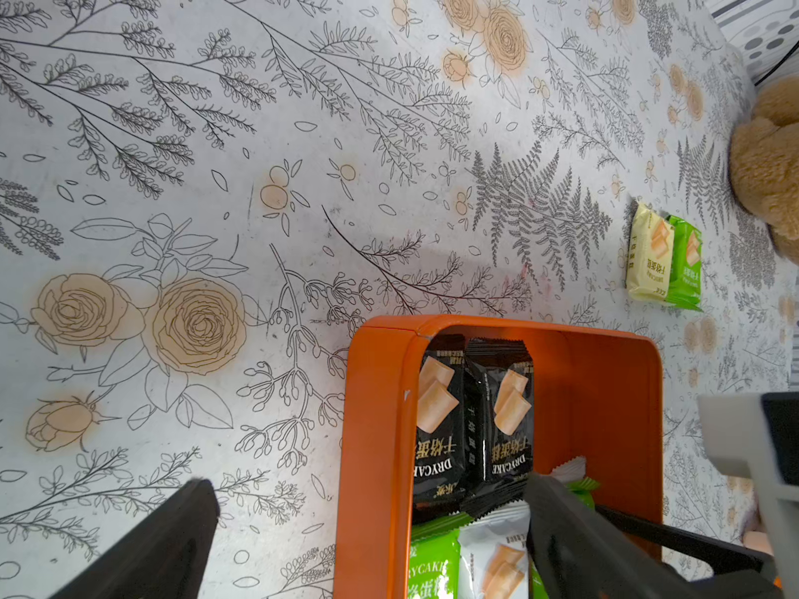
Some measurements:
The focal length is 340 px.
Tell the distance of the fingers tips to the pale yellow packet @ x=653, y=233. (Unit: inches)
13.3 inches.

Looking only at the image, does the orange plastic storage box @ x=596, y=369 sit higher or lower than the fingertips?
Higher.

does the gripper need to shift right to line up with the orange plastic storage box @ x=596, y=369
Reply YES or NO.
YES.

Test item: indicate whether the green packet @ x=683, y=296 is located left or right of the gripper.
Right.

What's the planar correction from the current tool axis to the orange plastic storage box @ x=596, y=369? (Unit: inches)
Right: 6.5 inches and down: 2.3 inches.

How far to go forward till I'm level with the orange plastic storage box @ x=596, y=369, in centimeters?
12.7 centimeters.

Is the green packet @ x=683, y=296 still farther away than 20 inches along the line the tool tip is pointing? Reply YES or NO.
NO.

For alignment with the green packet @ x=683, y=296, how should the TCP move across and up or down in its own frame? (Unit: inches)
Right: 11.8 inches and down: 1.9 inches.

